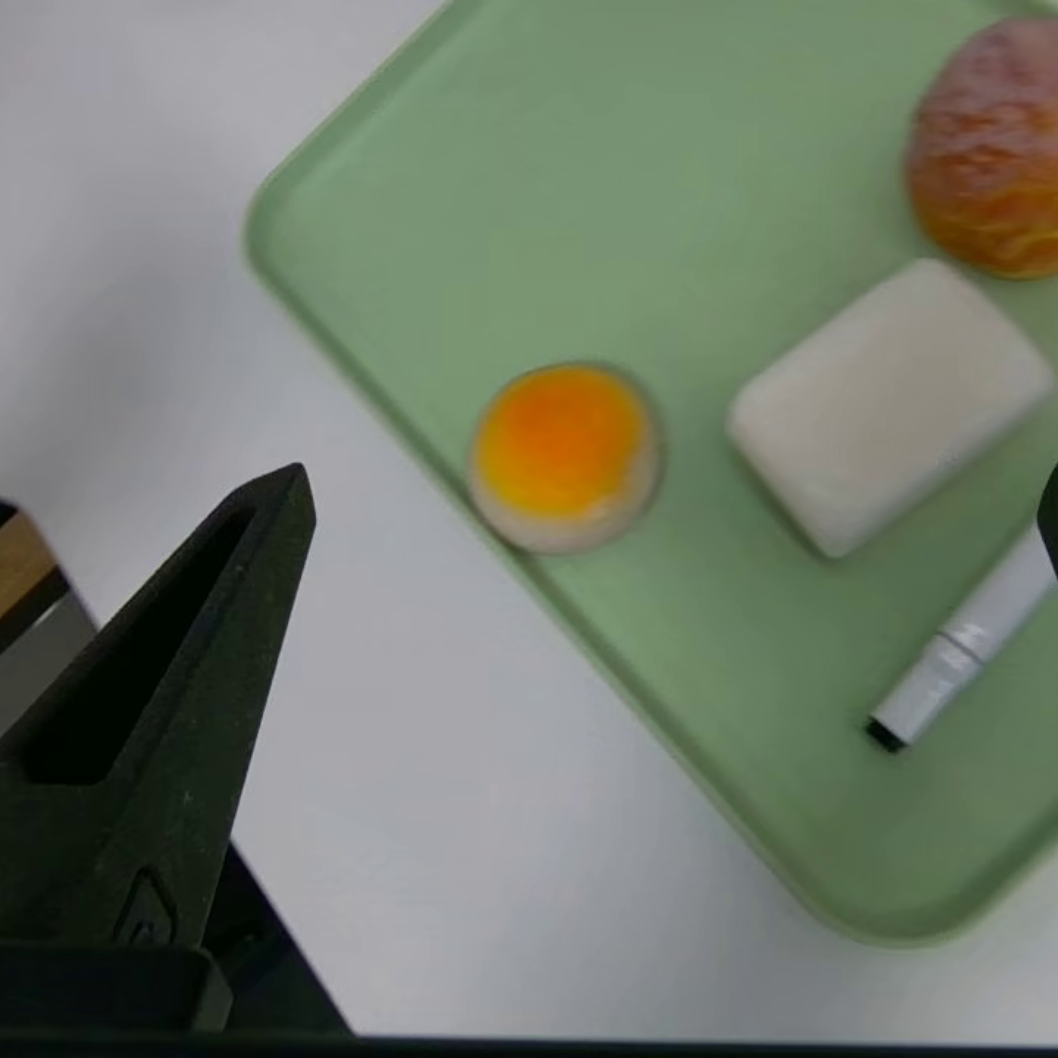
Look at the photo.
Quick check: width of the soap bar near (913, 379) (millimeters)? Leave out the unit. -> 60
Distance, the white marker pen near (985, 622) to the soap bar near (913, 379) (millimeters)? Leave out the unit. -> 75
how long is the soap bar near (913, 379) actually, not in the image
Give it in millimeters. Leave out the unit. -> 87
